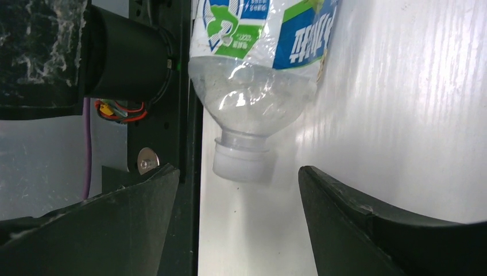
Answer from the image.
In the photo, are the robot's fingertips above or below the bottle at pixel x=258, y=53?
Below.

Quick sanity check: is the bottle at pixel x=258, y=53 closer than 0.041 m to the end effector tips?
No.

